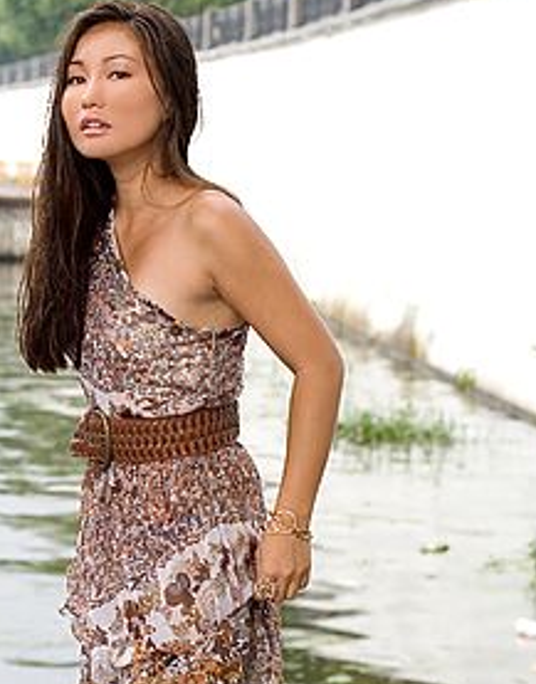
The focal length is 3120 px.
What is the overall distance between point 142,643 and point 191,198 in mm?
732

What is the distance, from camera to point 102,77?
5177 millimetres

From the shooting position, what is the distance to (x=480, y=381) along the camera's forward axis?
23203mm

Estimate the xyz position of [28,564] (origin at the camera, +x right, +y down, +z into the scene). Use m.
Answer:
(-1.03, 0.96, 13.45)

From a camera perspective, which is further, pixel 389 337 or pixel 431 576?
pixel 389 337

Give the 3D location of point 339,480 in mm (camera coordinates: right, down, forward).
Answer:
(392, 756, 17074)

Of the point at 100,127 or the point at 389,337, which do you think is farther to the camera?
the point at 389,337

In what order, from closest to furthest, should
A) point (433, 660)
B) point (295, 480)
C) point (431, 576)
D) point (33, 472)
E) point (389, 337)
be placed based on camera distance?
point (295, 480)
point (433, 660)
point (431, 576)
point (33, 472)
point (389, 337)

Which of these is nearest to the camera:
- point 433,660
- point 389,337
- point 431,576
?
point 433,660

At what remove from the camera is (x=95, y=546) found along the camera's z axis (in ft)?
17.0

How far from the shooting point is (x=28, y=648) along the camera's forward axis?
1125 centimetres

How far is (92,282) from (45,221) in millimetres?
132

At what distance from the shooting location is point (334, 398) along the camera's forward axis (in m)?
5.15

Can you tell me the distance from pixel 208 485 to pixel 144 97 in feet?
2.13

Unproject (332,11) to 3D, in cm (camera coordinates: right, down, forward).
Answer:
(75, -387, 3674)

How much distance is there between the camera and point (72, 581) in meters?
5.25

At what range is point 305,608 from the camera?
40.9 ft

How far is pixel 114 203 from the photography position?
5.30 meters

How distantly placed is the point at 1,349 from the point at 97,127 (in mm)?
22080

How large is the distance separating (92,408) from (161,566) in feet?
1.00

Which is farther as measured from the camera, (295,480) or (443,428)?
(443,428)

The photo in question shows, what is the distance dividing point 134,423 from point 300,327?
32cm

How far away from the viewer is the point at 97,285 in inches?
205
